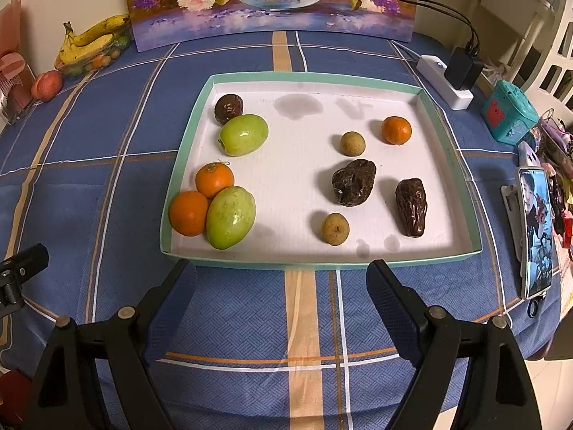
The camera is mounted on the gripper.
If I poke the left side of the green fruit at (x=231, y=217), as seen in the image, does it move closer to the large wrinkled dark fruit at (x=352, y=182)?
yes
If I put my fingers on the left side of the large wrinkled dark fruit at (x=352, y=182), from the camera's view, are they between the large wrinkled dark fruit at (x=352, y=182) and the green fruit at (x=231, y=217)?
yes
